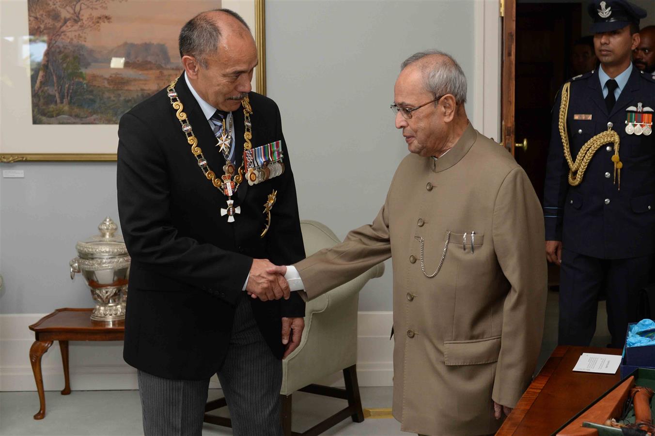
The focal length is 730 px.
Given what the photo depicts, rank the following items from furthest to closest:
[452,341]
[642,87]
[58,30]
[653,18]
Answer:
[653,18] → [58,30] → [642,87] → [452,341]

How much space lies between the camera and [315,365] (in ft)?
10.7

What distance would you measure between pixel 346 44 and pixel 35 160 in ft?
5.87

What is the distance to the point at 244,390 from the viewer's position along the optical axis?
2.07 meters

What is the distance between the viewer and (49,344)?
3648 mm

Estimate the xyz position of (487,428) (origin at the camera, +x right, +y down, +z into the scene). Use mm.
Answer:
(423, 558, 1926)

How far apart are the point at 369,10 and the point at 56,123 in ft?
5.85

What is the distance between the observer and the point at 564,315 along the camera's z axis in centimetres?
337

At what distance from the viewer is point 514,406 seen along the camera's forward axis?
182 centimetres

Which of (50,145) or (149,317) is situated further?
(50,145)

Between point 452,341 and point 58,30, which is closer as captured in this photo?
point 452,341

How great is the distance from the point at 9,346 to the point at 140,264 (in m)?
2.47

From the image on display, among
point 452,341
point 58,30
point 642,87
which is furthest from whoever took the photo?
point 58,30

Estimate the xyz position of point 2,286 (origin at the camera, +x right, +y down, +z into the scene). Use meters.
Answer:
(-1.79, 0.38, 4.02)

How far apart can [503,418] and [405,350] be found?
0.31 meters

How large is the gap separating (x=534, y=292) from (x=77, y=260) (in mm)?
2588

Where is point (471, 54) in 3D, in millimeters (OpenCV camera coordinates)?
(780, -891, 3947)

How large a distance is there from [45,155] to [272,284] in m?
2.42

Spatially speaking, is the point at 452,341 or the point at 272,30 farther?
the point at 272,30

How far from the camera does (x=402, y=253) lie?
2.00 meters

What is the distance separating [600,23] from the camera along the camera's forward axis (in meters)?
3.25

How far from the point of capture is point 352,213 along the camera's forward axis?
13.3 feet

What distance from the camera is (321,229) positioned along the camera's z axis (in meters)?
3.60
